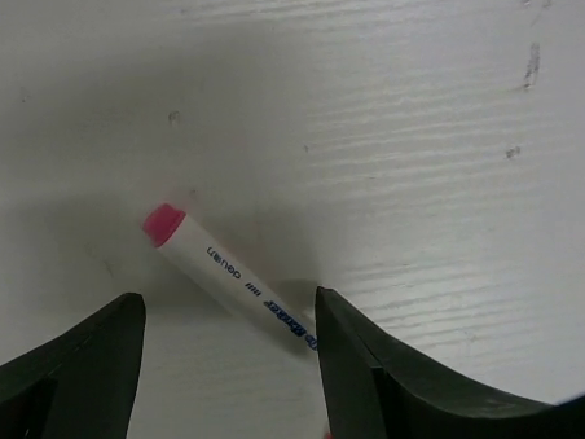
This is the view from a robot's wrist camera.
The distance from the camera to pixel (202, 157) is 14.0 cm.
Relative to the camera, pixel (136, 64) sits at a depth of 13.0 cm.
The range from the camera to pixel (123, 290) is 14.9 cm.
Relative to the camera, pixel (221, 391) is deeper than pixel (278, 127) by 2.4 cm.
Pixel (162, 214) has a depth from the camera of 14.1 cm.
